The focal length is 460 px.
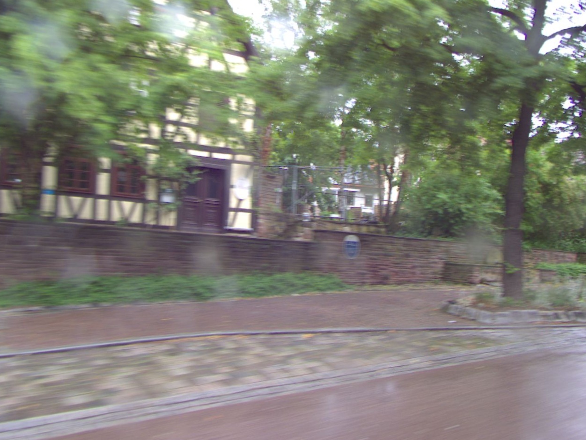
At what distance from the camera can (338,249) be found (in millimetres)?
12873

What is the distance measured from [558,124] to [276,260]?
765 centimetres

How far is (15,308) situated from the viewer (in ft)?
24.8

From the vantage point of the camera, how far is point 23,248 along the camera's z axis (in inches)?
337

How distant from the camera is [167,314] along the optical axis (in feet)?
25.2

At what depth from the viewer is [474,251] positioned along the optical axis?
1615 cm

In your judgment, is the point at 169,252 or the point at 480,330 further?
the point at 169,252

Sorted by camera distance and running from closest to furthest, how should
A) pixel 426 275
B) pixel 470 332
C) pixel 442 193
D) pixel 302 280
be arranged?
1. pixel 470 332
2. pixel 302 280
3. pixel 426 275
4. pixel 442 193

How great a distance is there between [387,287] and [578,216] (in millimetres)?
14454

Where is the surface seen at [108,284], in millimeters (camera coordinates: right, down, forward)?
(-3711, 1238, 8900)

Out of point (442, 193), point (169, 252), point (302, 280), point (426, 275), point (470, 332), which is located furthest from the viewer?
point (442, 193)

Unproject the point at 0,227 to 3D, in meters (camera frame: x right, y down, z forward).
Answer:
(-5.57, 0.13, 8.36)

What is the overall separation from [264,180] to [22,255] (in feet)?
56.7

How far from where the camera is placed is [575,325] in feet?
29.1

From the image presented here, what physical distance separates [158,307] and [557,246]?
1762cm

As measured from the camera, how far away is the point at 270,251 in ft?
38.2

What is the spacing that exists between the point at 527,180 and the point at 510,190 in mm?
9242

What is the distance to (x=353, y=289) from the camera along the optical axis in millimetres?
10919

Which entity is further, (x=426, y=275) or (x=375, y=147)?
(x=426, y=275)

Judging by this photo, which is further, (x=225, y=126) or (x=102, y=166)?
(x=102, y=166)

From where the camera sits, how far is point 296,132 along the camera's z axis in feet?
31.1

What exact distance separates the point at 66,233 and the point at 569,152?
12.5m

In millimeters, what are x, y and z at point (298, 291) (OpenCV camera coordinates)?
(116, 1543, 10256)
